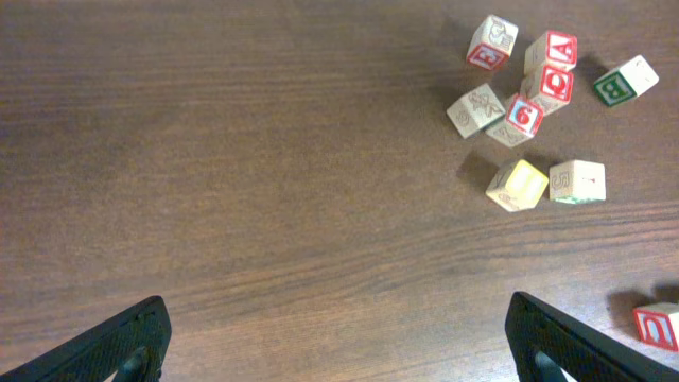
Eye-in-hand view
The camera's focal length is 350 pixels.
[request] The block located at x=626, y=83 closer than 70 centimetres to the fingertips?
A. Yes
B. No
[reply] A
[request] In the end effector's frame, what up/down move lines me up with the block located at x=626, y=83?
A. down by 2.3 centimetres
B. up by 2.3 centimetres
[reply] B
